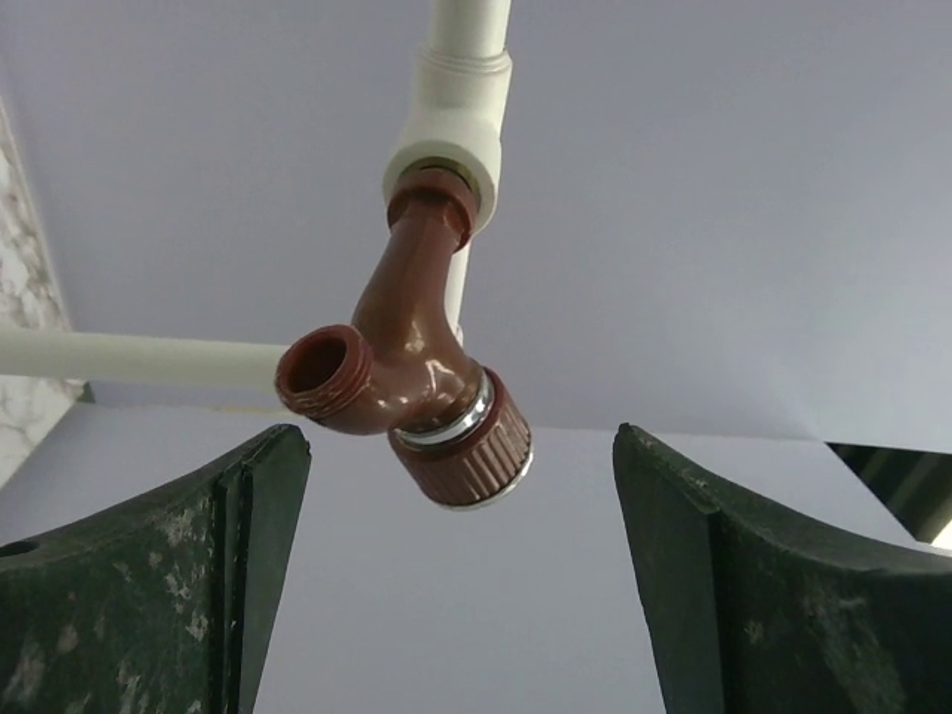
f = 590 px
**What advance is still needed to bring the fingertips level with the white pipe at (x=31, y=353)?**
About 11.3 cm along the axis.

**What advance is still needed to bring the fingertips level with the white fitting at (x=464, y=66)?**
About 9.7 cm along the axis.

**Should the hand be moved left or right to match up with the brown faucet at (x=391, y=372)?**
From what I can see, left.

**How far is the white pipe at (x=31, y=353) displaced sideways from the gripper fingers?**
About 22.3 cm to the left, I think.

